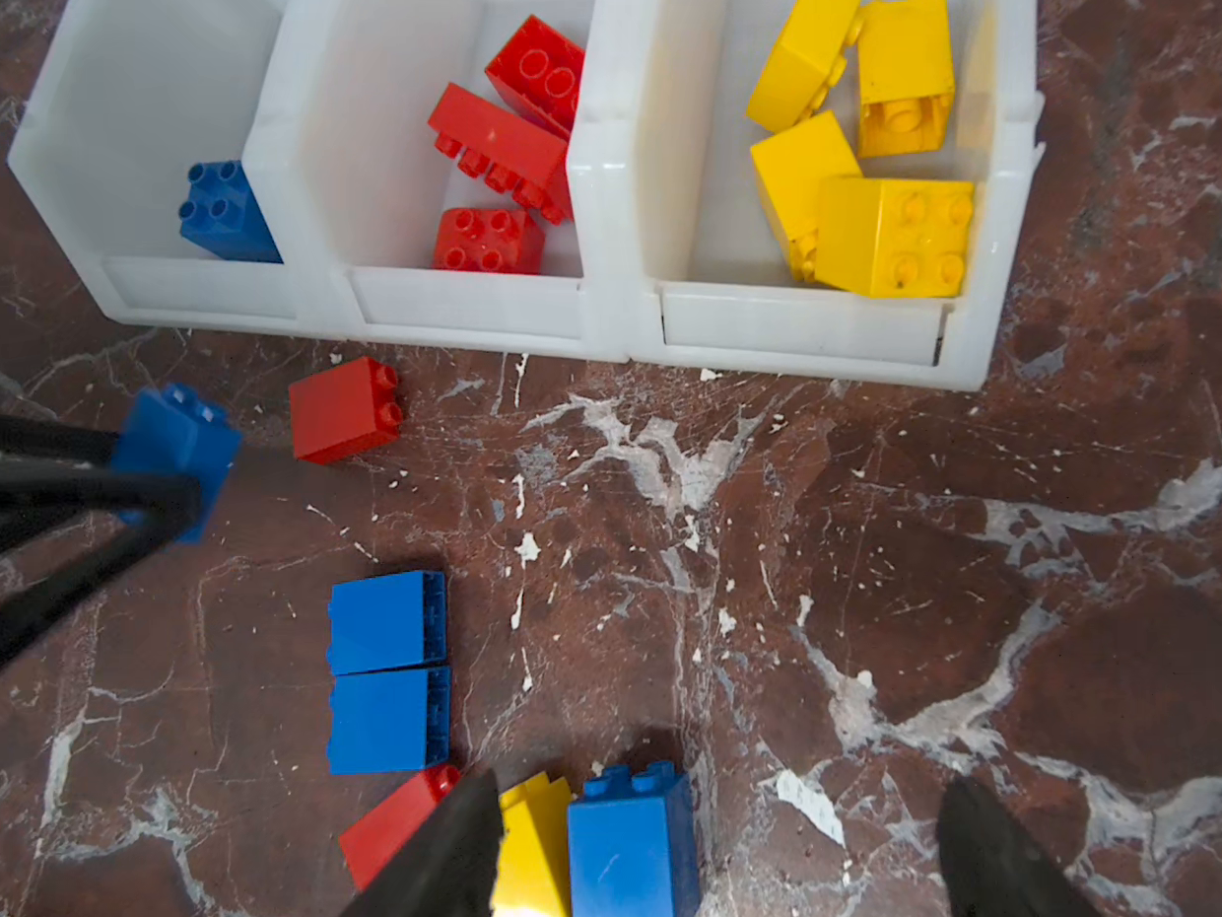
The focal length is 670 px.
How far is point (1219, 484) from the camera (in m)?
0.22
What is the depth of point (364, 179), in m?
0.26
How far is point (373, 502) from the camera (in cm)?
28.0
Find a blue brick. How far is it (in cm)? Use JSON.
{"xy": [182, 440], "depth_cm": 21.3}
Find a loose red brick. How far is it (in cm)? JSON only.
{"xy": [346, 410], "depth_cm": 27.5}
